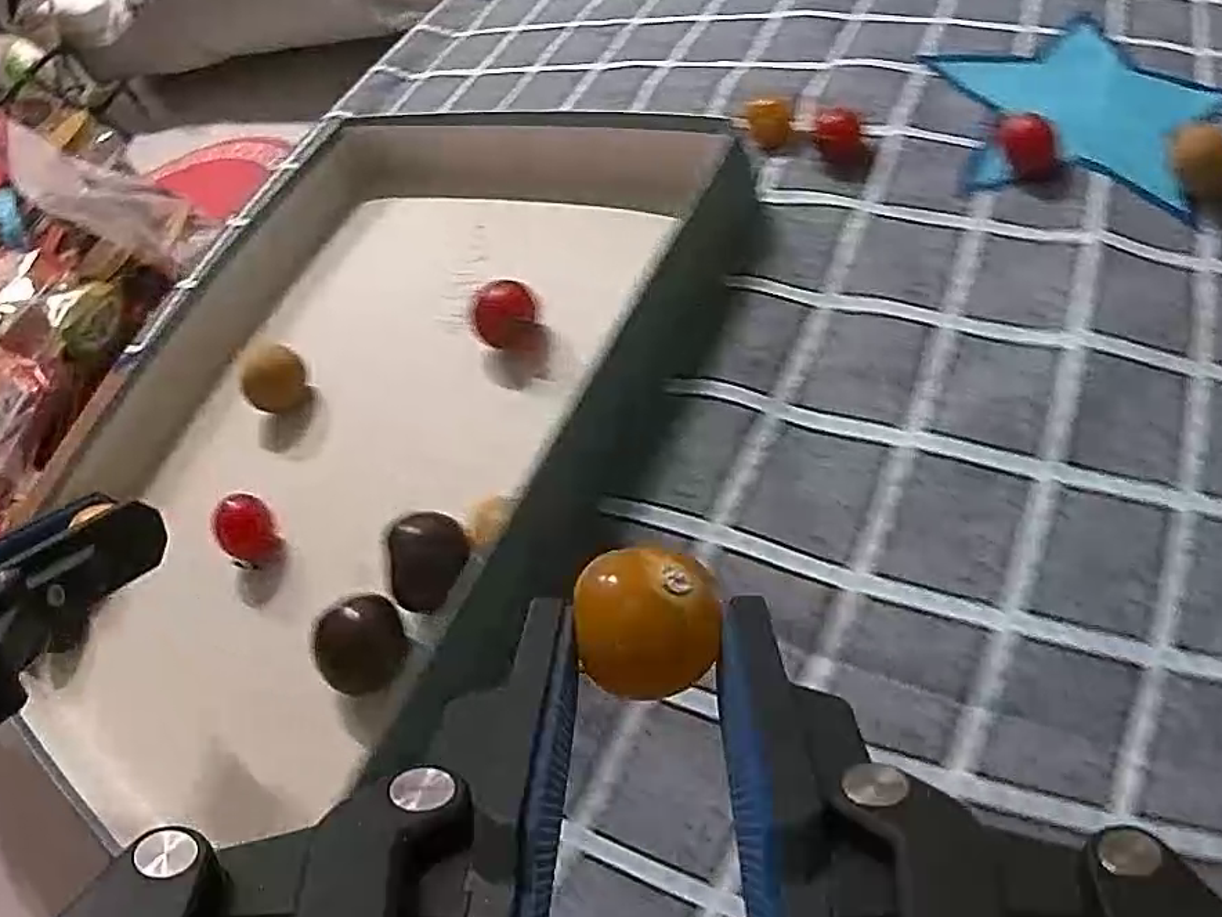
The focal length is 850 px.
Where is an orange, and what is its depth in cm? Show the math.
Position in the image: (643, 607)
Opposite edges: (646, 547), (646, 699)
Size in pixels = 699 - 547 = 152 px
Physical size: about 2.2 cm
Distance = focal length * physical size / size in pixels = 850 * 2.2 / 152 = 12.3 cm
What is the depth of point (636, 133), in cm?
29.5
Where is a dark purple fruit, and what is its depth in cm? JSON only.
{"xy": [358, 645], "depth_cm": 21.1}
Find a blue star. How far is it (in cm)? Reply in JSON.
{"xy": [1112, 115], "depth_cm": 26.4}
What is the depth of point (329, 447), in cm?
28.4
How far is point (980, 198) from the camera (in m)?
0.26
